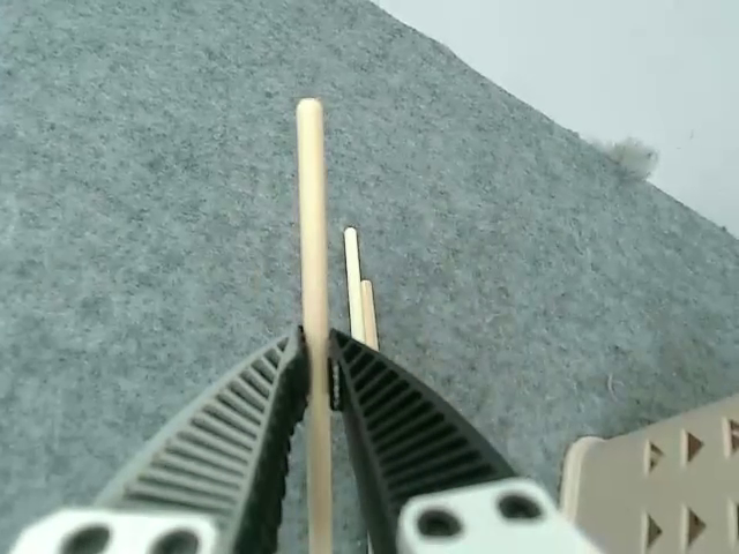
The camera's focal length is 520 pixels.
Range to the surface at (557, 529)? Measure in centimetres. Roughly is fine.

7 centimeters.

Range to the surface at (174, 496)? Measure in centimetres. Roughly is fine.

8 centimeters.

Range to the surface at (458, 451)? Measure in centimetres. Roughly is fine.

9 centimeters.

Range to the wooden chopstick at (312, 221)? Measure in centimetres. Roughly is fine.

13 centimeters.

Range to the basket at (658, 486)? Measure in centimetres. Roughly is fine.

18 centimeters.

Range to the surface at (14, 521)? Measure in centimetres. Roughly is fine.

15 centimeters.

